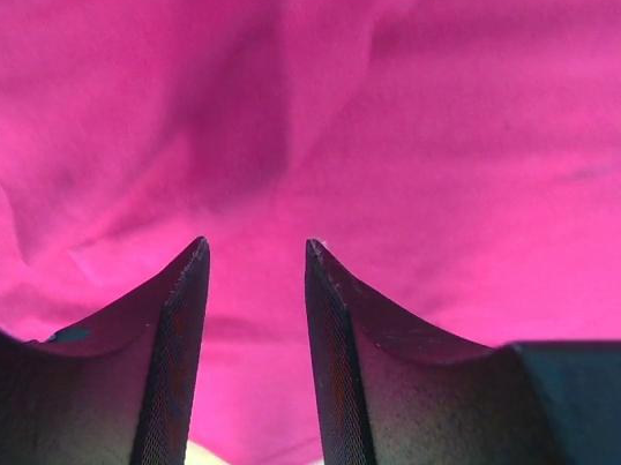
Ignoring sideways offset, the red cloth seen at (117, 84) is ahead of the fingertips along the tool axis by 4.6 cm.
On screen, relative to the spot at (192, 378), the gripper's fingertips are higher.
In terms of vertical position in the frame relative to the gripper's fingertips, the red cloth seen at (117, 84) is further up.
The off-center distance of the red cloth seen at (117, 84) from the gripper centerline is 4.8 cm left.
